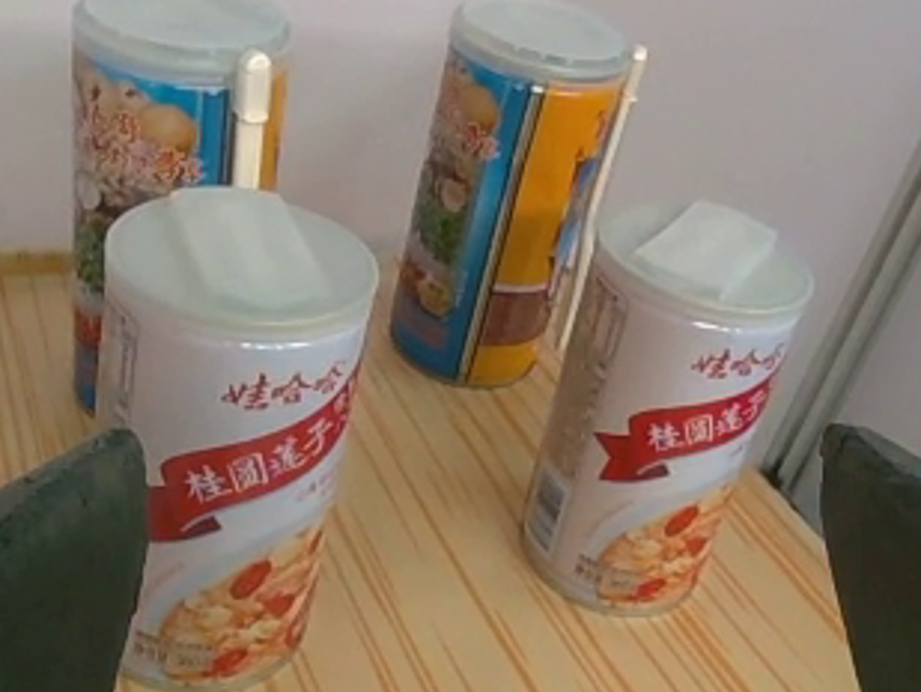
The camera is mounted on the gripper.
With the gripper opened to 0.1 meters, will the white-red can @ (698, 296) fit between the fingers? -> Yes.
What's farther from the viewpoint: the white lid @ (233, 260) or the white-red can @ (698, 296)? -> The white-red can.
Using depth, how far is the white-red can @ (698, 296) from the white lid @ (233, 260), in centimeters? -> Approximately 12.9 centimeters.
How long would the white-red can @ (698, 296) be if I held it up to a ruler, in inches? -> Approximately 5.2 inches.
